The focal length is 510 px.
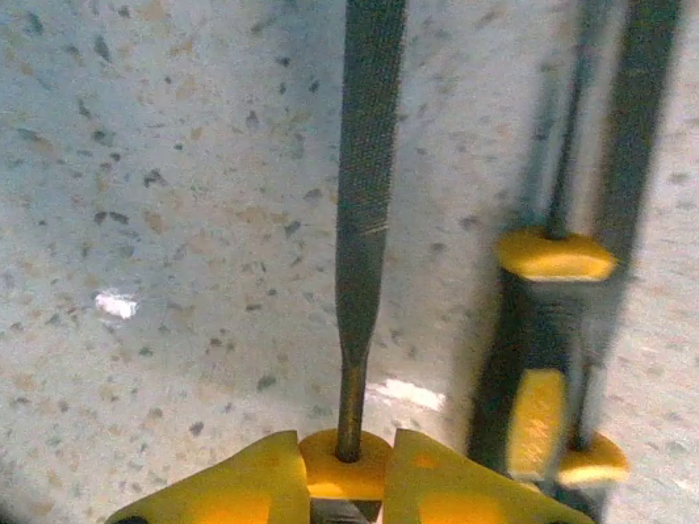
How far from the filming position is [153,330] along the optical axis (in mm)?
93

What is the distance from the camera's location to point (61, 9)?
71 millimetres

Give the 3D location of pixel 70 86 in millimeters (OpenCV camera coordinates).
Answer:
(-41, -26, 75)

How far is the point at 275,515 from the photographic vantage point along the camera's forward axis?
6.4 centimetres

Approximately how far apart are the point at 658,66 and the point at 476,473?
67 millimetres

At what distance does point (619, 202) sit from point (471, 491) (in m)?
0.05

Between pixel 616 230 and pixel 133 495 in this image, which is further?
pixel 133 495

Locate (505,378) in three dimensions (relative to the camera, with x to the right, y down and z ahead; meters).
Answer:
(0.028, 0.021, 0.092)

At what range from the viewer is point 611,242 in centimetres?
9.0

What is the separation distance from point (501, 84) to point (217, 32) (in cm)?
4.3

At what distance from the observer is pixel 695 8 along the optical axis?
3.04 inches

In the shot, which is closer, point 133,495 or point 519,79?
point 519,79

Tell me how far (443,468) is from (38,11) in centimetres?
8.7

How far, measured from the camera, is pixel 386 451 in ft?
0.28

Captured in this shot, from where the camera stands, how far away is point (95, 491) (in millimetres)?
109

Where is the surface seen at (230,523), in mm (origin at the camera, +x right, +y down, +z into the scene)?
(-17, 37, 70)

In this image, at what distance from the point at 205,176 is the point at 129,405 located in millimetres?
50

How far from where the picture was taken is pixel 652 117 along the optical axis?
8.1 centimetres

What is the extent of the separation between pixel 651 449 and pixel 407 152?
0.09 m

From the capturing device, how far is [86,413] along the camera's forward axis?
0.10 m
